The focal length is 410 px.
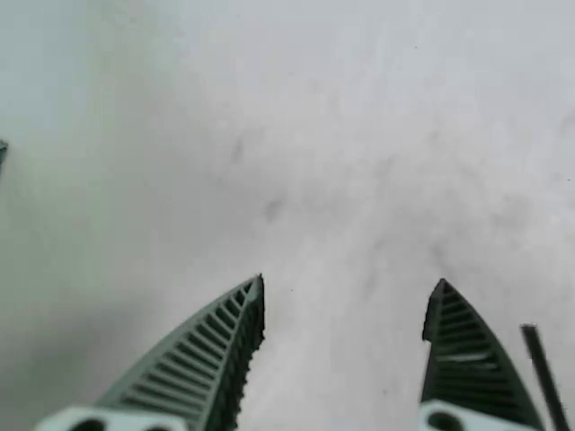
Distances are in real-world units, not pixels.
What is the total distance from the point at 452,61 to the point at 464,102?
1.8 centimetres

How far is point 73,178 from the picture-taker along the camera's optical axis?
0.540 feet

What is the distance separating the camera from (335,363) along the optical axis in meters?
0.16

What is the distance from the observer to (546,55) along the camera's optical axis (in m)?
0.17

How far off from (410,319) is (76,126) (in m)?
0.15

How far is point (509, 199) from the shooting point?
0.16 meters

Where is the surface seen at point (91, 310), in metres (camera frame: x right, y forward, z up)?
(-0.074, 0.162, -0.039)

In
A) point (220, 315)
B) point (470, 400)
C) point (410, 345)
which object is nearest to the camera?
point (470, 400)

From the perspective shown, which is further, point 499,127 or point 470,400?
point 499,127

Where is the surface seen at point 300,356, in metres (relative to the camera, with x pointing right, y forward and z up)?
(0.009, 0.161, -0.057)

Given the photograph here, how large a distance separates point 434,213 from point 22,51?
179 millimetres

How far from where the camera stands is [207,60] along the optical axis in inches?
6.56

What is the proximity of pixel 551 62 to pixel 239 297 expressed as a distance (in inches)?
6.12

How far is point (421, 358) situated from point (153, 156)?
0.437 ft

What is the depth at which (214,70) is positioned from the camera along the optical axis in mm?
166

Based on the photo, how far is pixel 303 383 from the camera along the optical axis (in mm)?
160

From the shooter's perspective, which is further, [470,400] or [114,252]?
[114,252]

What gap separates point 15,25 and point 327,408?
19.9 cm

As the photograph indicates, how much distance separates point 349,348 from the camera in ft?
0.53

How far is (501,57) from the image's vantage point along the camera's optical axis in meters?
0.17

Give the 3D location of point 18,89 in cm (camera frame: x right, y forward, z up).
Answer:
(-10.5, 16.6, 4.9)

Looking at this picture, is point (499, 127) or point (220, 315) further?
point (499, 127)

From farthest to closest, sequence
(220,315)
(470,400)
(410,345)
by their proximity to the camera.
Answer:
(410,345)
(220,315)
(470,400)
